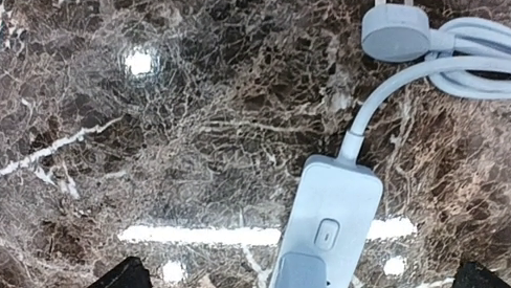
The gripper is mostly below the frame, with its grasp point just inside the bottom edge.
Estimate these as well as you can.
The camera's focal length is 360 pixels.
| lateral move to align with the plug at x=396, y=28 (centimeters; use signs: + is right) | 5 |
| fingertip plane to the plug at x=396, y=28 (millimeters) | 106 |
